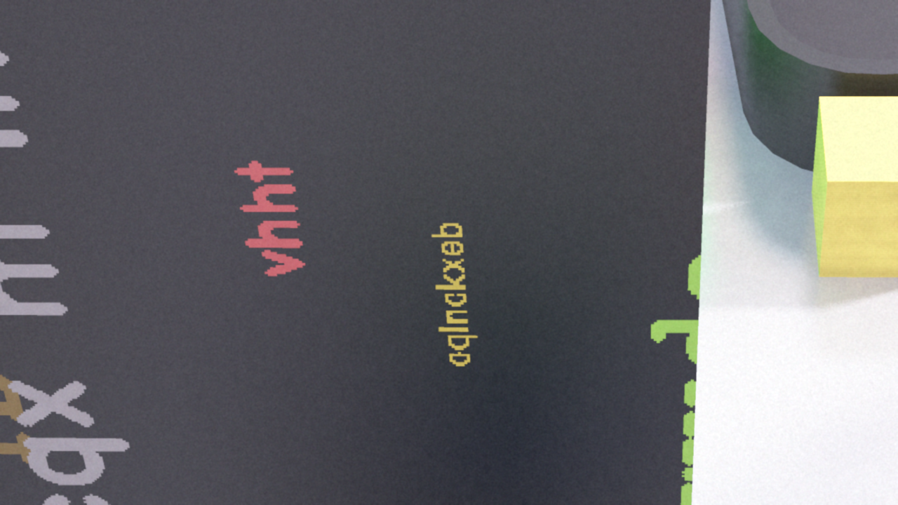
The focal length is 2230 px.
Find the distance between the surface at [849, 75] and the camera.
1. 81.2 cm 2. 135.2 cm 3. 225.0 cm 4. 48.8 cm
Answer: 4
How far back from the lens is the surface at [344, 9]?
1. 20.2 cm 2. 65.1 cm 3. 36.3 cm
Answer: 1
How far is the surface at [512, 299] to the surface at [849, 75]?
1. 27.8 cm 2. 59.3 cm
Answer: 1
depth check: the surface at [115, 92] vs the surface at [161, 502], which is farther
1. the surface at [161, 502] 2. the surface at [115, 92]
Answer: 1
What's the camera's distance to the surface at [92, 30]?
1. 20.5 cm 2. 4.3 cm 3. 44.8 cm 4. 9.4 cm
Answer: 1
Distance between the surface at [115, 92] and the surface at [344, 9] please
Give it in centimeters.
Answer: 2.4 cm
How far into the scene is the surface at [367, 294], counting from the camera?
1. 15.4 cm 2. 22.7 cm
Answer: 2
